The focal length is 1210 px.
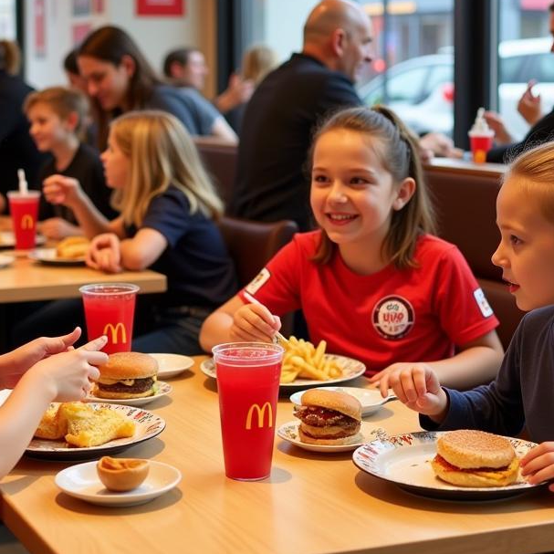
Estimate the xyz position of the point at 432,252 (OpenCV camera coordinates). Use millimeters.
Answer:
(335, -54, 2631)

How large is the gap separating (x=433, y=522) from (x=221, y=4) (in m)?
6.72

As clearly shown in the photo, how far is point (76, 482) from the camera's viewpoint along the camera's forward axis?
5.53 ft

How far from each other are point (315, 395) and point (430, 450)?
0.20 metres

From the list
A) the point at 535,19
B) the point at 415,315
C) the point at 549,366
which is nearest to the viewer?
the point at 549,366

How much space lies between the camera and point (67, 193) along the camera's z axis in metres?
4.03

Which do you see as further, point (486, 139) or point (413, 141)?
point (486, 139)

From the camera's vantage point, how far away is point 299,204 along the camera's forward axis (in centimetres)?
435

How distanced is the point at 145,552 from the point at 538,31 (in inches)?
173

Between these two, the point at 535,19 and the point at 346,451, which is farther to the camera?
the point at 535,19

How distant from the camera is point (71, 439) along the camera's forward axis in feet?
6.00

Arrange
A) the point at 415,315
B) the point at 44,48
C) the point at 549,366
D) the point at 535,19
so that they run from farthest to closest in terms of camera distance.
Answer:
the point at 44,48 → the point at 535,19 → the point at 415,315 → the point at 549,366

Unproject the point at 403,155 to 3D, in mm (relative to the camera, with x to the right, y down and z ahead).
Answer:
(285, -272, 2717)

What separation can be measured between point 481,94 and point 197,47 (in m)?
3.01

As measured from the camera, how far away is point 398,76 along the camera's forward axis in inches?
248

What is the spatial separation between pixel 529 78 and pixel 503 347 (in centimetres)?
271

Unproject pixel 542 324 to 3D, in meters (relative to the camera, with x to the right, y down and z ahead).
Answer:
(0.46, 0.08, 2.10)

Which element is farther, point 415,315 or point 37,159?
point 37,159

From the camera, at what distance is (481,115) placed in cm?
435

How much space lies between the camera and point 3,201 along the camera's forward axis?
5.35 metres

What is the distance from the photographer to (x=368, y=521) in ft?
5.17

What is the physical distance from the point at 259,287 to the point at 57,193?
1453mm

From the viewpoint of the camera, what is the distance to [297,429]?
1.97 m
